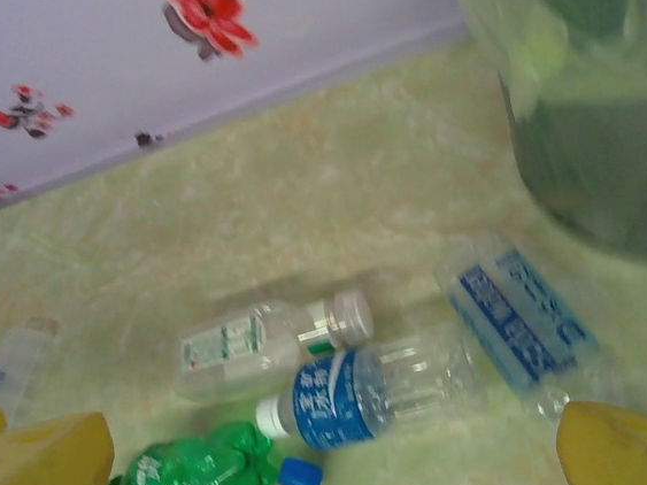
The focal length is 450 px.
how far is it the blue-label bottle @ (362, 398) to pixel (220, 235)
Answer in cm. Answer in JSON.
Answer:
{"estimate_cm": 26.2}
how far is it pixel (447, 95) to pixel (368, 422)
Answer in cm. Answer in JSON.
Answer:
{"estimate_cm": 30.6}
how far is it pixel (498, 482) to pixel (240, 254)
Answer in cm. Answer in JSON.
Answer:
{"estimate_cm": 29.9}
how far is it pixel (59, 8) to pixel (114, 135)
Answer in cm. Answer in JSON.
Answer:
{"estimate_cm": 18.8}
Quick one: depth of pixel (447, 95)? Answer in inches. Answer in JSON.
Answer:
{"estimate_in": 16.8}
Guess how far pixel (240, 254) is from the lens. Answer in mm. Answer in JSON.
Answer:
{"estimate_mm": 456}
